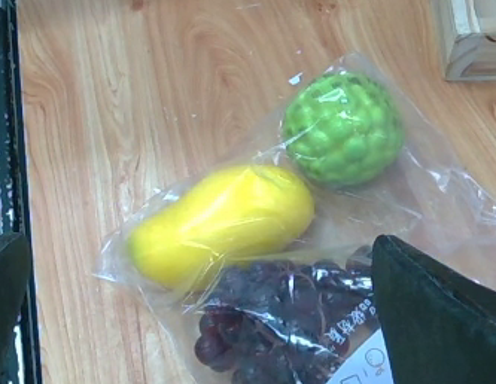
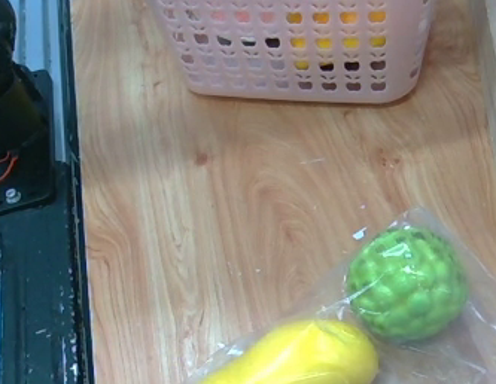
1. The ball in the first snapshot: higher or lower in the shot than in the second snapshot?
Higher.
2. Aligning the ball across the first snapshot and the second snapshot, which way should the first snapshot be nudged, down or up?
Down.
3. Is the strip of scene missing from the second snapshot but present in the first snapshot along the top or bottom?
Bottom.
